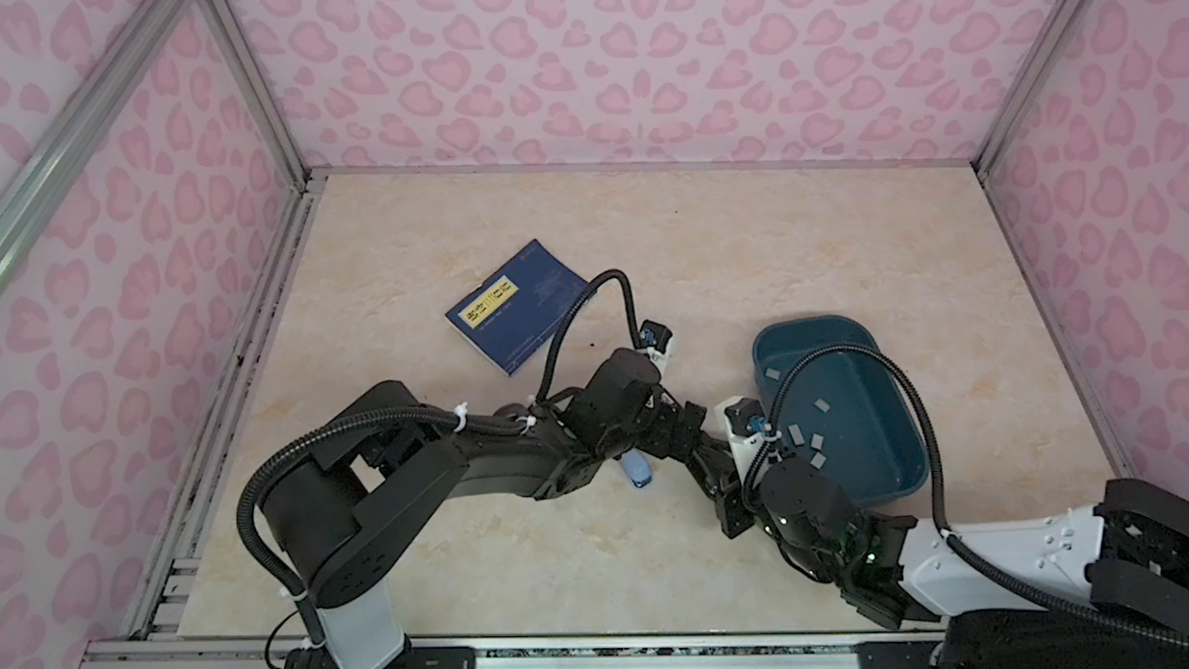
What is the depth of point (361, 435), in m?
0.500
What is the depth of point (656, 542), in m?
0.845
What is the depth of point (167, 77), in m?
0.932
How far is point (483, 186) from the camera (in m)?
1.224
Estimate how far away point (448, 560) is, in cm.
83.7
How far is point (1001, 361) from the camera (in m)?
0.998
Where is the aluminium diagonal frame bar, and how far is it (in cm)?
(37, 192), 67.3 cm
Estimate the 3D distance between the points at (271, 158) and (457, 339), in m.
0.483
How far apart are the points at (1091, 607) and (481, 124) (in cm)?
99.3
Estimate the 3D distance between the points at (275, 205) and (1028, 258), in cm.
124.8
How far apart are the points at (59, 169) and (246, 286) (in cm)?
45.3
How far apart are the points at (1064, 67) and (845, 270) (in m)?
0.437
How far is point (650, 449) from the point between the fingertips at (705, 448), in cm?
7.2
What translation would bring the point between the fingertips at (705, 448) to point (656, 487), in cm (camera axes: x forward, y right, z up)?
3.4, -5.6, -5.9
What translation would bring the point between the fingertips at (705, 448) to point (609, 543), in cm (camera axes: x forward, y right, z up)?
-0.9, -11.3, -10.9
